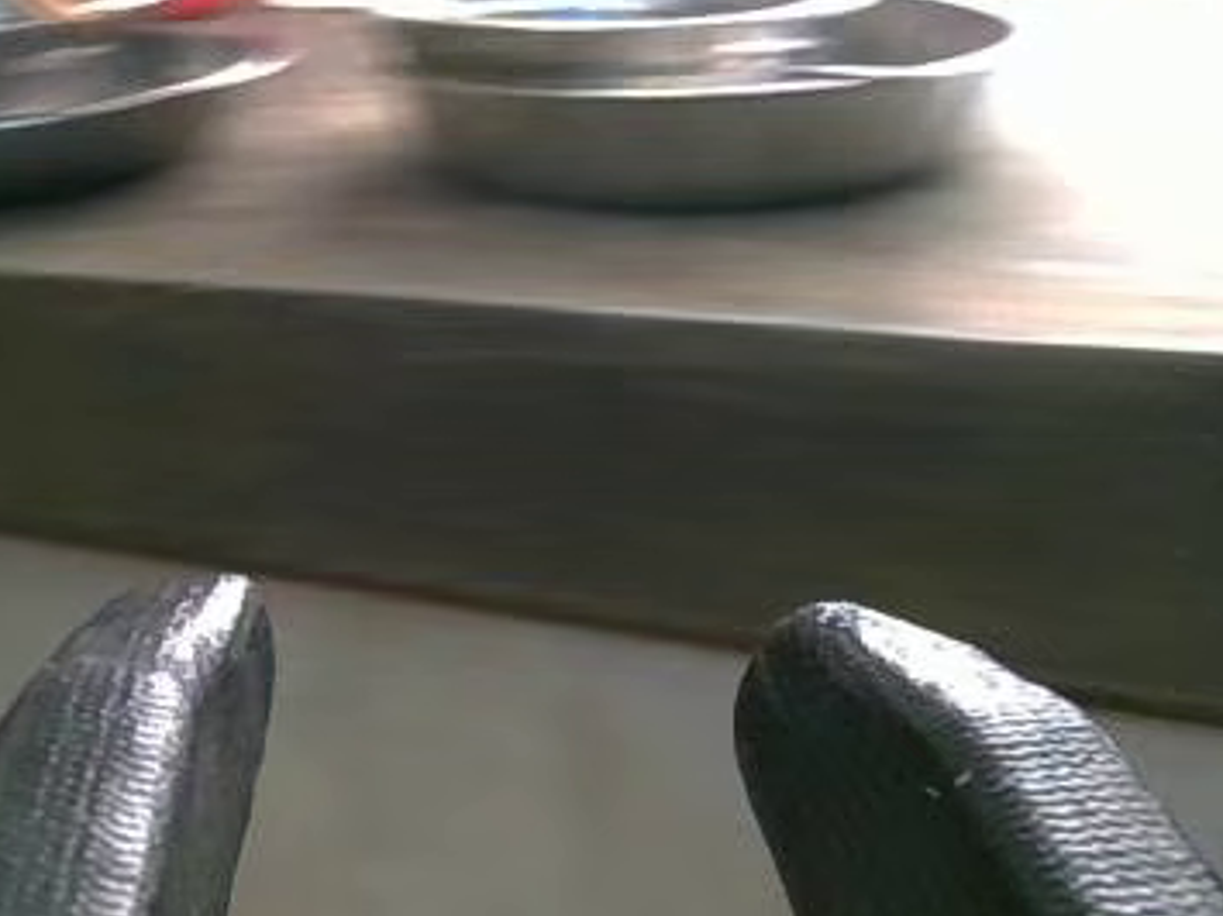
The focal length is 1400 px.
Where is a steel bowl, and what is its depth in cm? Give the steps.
Pixel: (614, 36)
Endpoints: (377, 17), (845, 17)
Size in pixels = 845 - 377 = 468 px
True size ~ 12.5 cm
Distance = focal length * true size / size in pixels = 1400 * 12.5 / 468 = 37.4 cm
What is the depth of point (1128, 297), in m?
0.289
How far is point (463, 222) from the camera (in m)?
0.361
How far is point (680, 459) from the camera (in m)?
0.299
